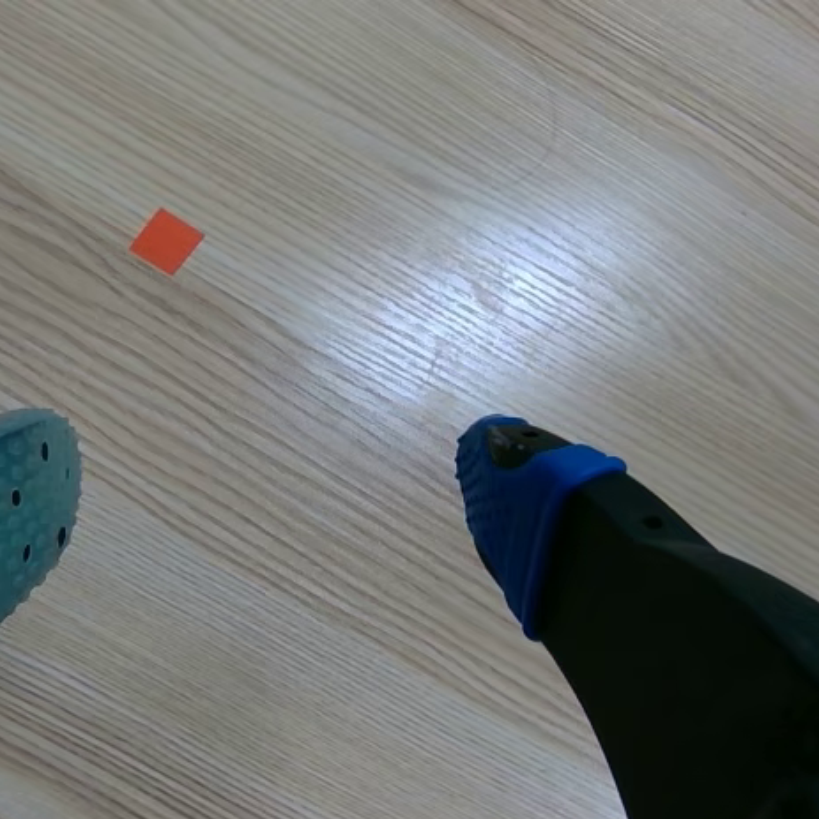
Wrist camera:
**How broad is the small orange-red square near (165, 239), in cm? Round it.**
2 cm

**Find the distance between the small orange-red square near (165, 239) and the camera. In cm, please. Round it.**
26 cm

